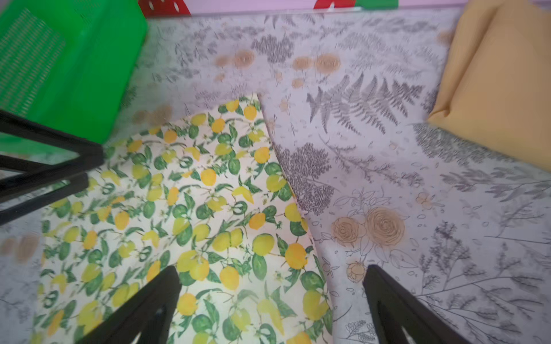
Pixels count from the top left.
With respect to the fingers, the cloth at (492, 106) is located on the right.
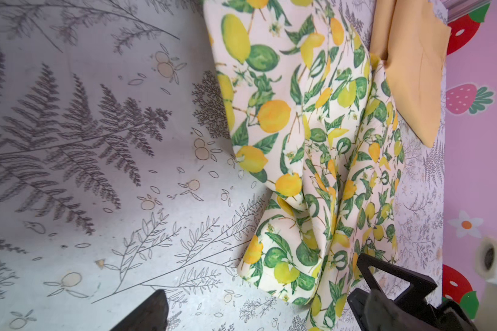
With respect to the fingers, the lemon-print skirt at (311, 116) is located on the right.
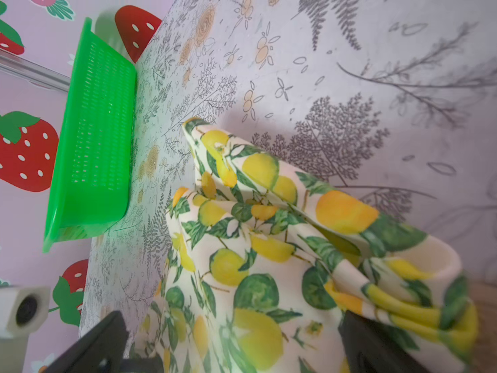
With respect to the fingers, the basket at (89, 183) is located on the left.
